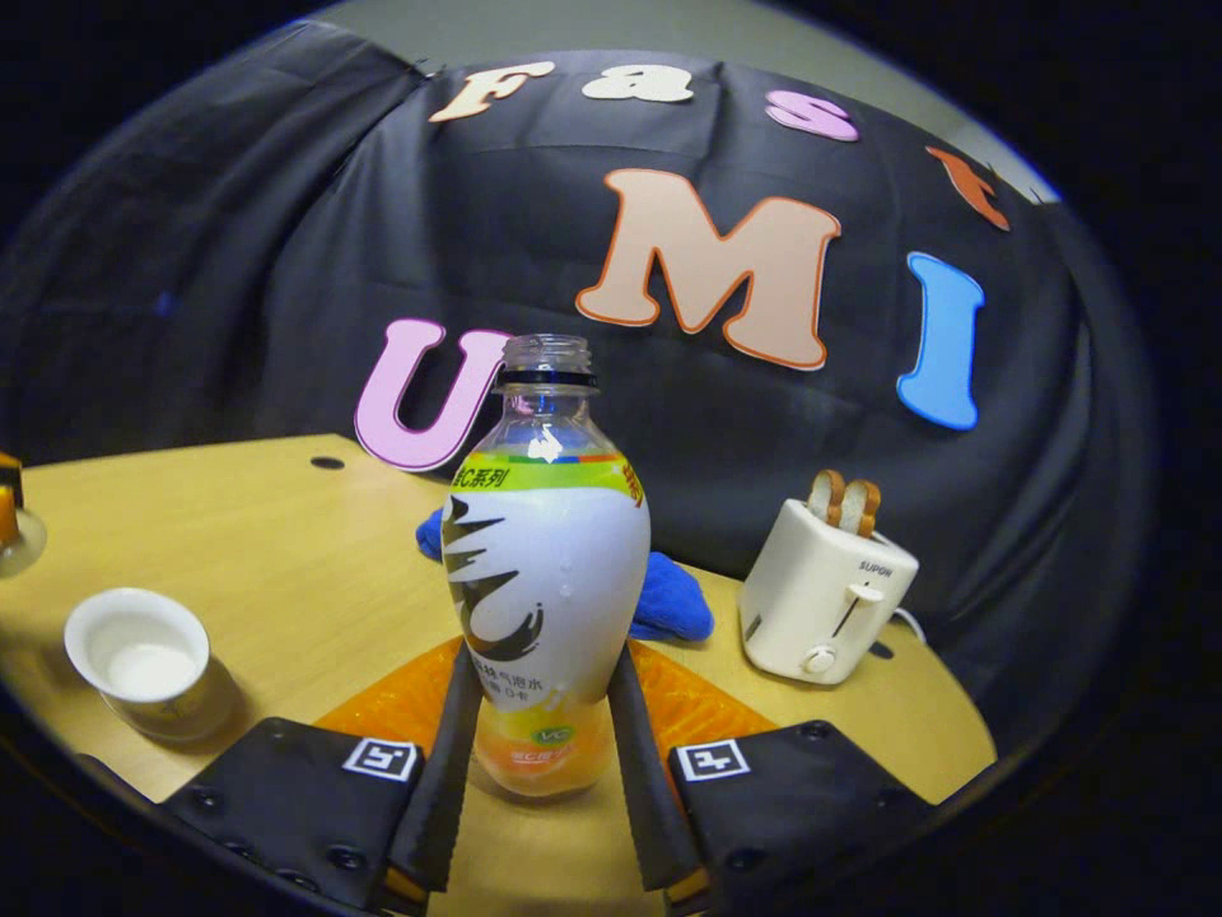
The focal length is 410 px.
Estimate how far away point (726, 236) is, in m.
0.479
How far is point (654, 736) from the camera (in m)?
0.077
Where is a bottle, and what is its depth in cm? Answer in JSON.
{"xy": [546, 517], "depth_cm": 10.6}
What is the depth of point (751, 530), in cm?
56.8
